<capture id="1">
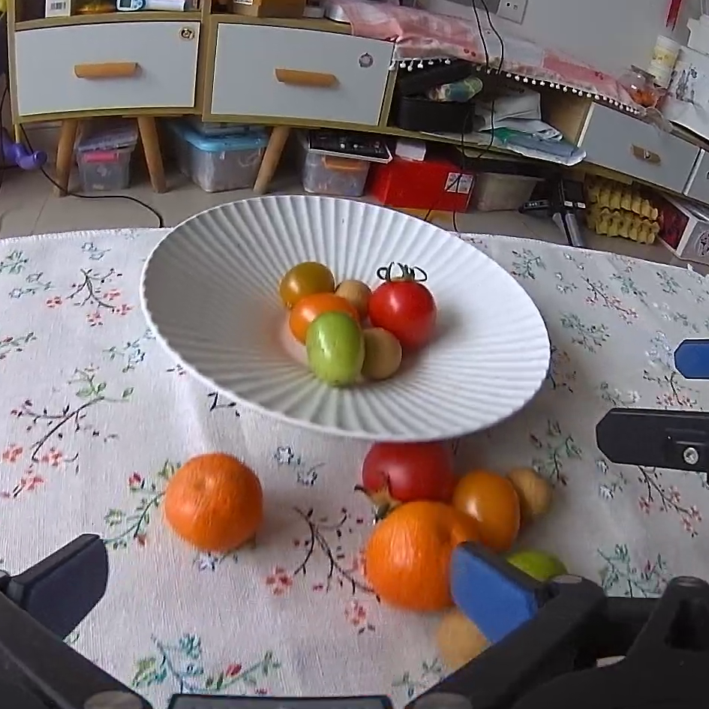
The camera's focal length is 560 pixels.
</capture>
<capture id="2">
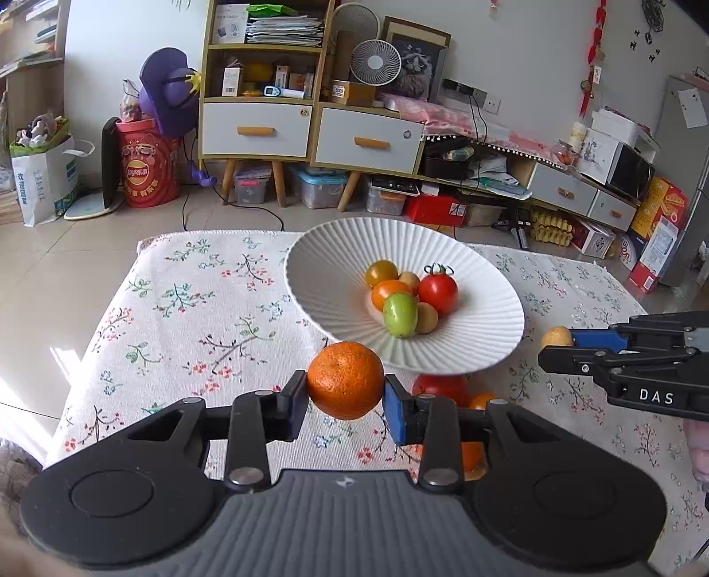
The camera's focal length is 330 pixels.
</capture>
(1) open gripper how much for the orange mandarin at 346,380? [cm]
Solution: about 3.2 cm
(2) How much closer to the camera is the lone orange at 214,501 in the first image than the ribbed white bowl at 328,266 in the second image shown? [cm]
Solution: 9.6 cm
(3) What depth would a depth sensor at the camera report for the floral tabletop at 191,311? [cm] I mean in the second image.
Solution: about 25.6 cm
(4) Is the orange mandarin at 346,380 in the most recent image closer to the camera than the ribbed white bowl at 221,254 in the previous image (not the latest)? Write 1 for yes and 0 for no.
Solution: 1
